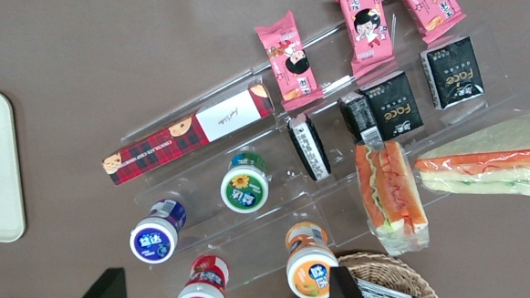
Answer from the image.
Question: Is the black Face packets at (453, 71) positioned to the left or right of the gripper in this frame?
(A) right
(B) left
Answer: A

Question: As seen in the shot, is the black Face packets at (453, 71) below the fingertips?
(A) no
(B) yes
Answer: A

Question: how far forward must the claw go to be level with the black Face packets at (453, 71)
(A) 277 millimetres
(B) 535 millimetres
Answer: A

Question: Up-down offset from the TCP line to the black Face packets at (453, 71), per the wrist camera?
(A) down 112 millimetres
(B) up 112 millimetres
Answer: B

